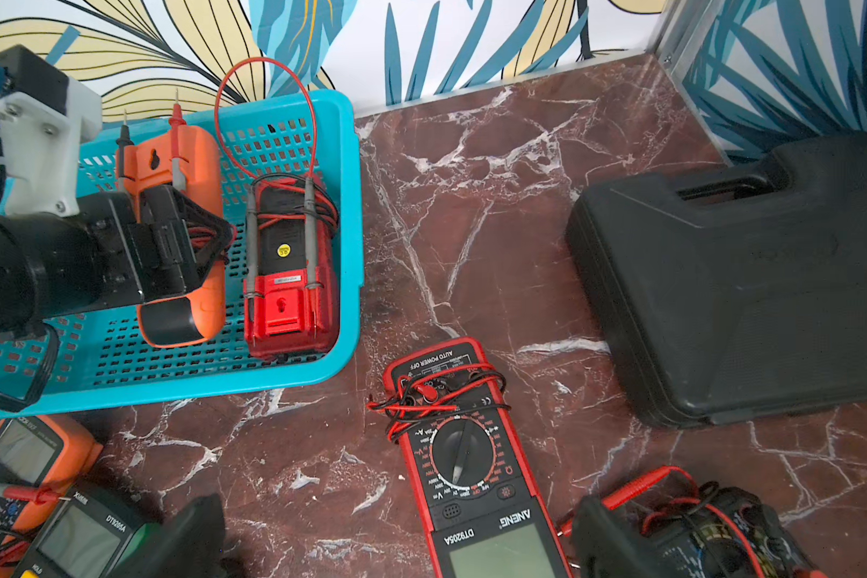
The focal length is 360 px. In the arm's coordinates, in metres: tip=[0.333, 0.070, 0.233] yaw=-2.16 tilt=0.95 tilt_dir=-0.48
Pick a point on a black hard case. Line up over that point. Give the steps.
Black hard case: at (756, 281)
Where the gripper would land: (429, 513)
Offset right in the image: about 0.238 m
Offset up in the image: about 0.139 m
Image right, in the arm's axes = (cos(yaw), sin(yaw)) = (cos(-2.16), sin(-2.16)) = (-0.556, -0.831)
Image up, in the arm's axes = (-sin(yaw), cos(yaw)) = (0.831, -0.556)
Move = offset right * image right + offset up * image up = 0.238 * (-0.556, -0.831) + 0.139 * (0.831, -0.556) = (-0.017, -0.275) m
Goal = tip + move = (0.333, 0.070) + (-0.017, -0.275) = (0.316, -0.205) m
Length of the move = sqrt((-0.017)^2 + (-0.275)^2) = 0.276 m
Lined up before the move (within 0.02 m)? 0.276 >= 0.02, so no
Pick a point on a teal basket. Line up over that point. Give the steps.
Teal basket: at (353, 214)
Where the gripper would land: (429, 513)
Offset right in the image: about -0.048 m
Offset up in the image: about 0.190 m
Image right, in the arm's axes = (cos(yaw), sin(yaw)) = (cos(-2.16), sin(-2.16)) = (-0.556, -0.831)
Image up, in the arm's axes = (-sin(yaw), cos(yaw)) = (0.831, -0.556)
Move = offset right * image right + offset up * image up = -0.048 * (-0.556, -0.831) + 0.190 * (0.831, -0.556) = (0.185, -0.066) m
Goal = tip + move = (0.333, 0.070) + (0.185, -0.066) = (0.518, 0.004) m
Length of the move = sqrt(0.185^2 + (-0.066)^2) = 0.196 m
Lined up before the move (within 0.02 m)? 0.196 >= 0.02, so no
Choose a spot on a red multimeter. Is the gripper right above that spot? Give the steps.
Red multimeter: at (288, 303)
Where the gripper would land: (429, 513)
Offset right in the image: about -0.116 m
Offset up in the image: about 0.150 m
Image right, in the arm's axes = (cos(yaw), sin(yaw)) = (cos(-2.16), sin(-2.16)) = (-0.556, -0.831)
Image up, in the arm's axes = (-sin(yaw), cos(yaw)) = (0.831, -0.556)
Move = offset right * image right + offset up * image up = -0.116 * (-0.556, -0.831) + 0.150 * (0.831, -0.556) = (0.189, 0.013) m
Goal = tip + move = (0.333, 0.070) + (0.189, 0.013) = (0.522, 0.083) m
Length of the move = sqrt(0.189^2 + 0.013^2) = 0.189 m
Lined up (within 0.02 m)? 0.189 >= 0.02, so no
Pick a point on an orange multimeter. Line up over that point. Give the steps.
Orange multimeter: at (12, 469)
Where the gripper would land: (429, 513)
Offset right in the image: about -0.353 m
Offset up in the image: about 0.025 m
Image right, in the arm's axes = (cos(yaw), sin(yaw)) = (cos(-2.16), sin(-2.16)) = (-0.556, -0.831)
Image up, in the arm's axes = (-sin(yaw), cos(yaw)) = (0.831, -0.556)
Move = offset right * image right + offset up * image up = -0.353 * (-0.556, -0.831) + 0.025 * (0.831, -0.556) = (0.217, 0.279) m
Goal = tip + move = (0.333, 0.070) + (0.217, 0.279) = (0.550, 0.349) m
Length of the move = sqrt(0.217^2 + 0.279^2) = 0.353 m
Lined up before the move (within 0.02 m)? 0.353 >= 0.02, so no
